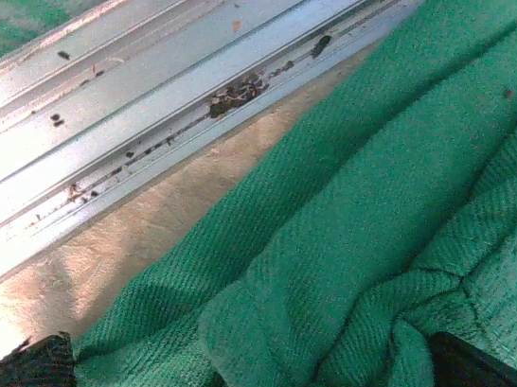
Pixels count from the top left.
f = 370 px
how far ahead of the gripper tips is the green cloth seen at <386, 227> along its axis

1.7 cm.

Would you say the green cloth seen at <386, 227> is left or right of the gripper?

Right.

Does pointing the jaws straight at the green cloth seen at <386, 227> require an upward or a downward shift in the gripper camera image?

Up.

